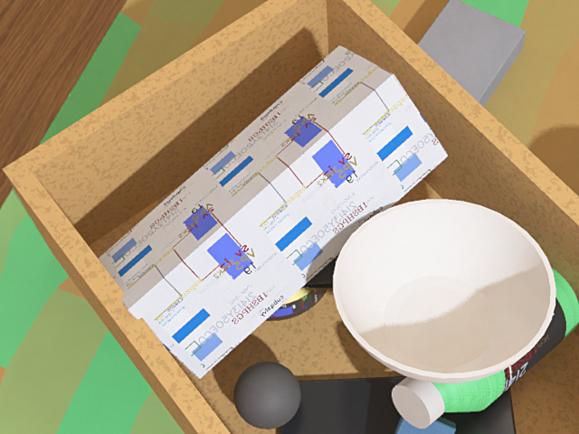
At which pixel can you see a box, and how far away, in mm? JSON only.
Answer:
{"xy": [272, 208], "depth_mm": 602}

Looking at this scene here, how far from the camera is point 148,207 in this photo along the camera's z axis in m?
0.763

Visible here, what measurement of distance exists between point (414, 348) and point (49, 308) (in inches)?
10.76

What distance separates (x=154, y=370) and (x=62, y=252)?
103 mm

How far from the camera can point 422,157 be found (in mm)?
631

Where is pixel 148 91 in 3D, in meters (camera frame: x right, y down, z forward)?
(-0.091, -0.081, 0.669)

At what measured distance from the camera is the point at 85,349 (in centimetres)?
71.6

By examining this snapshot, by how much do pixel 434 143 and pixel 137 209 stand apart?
239mm

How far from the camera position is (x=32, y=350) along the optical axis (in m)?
0.719

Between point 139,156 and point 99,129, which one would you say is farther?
point 139,156

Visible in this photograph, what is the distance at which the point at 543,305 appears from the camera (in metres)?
0.587

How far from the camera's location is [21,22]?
5.834 feet

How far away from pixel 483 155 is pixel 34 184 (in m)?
0.281

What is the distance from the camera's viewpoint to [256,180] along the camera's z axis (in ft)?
1.987

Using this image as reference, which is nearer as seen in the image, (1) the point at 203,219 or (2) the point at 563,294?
(1) the point at 203,219

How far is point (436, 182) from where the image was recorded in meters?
0.743

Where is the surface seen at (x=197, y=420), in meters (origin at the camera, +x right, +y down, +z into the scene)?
(-0.050, 0.111, 0.564)

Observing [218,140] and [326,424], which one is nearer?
[326,424]
